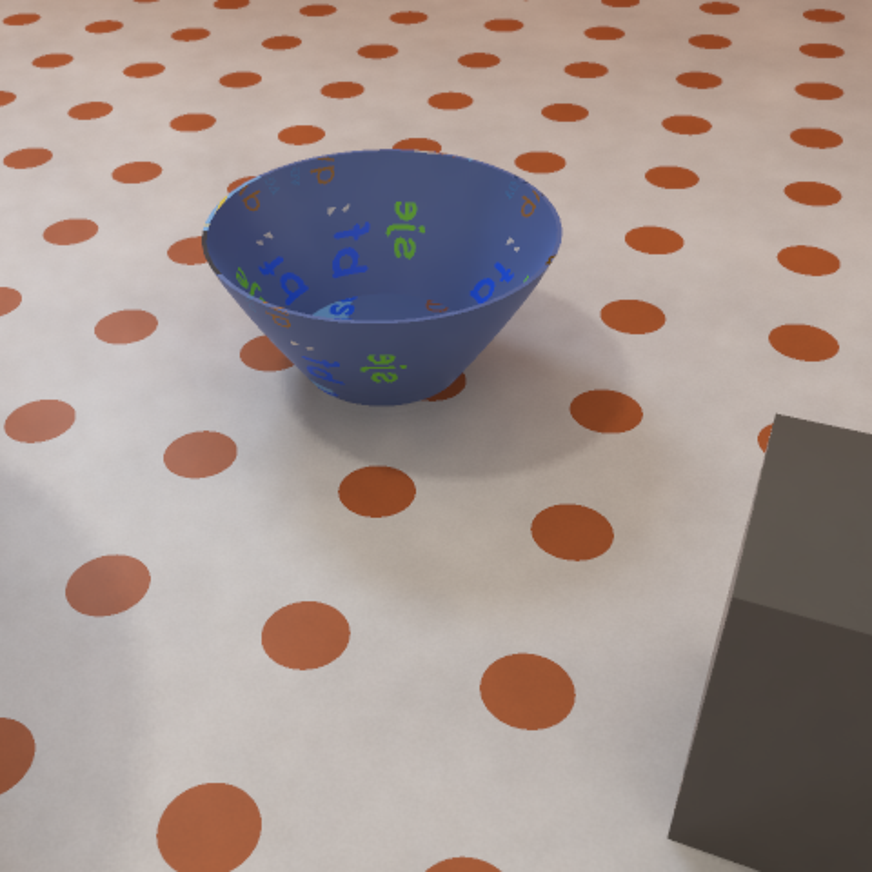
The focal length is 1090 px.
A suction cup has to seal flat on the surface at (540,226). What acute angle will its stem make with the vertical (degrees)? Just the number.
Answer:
65
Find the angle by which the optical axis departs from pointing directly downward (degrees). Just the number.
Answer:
51
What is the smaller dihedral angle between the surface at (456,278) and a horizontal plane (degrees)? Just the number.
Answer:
58
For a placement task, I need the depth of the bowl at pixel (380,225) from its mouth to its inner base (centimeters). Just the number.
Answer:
4
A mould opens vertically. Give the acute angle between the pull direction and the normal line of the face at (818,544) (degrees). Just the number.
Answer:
0
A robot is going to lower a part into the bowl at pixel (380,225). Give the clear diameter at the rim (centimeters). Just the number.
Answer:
10
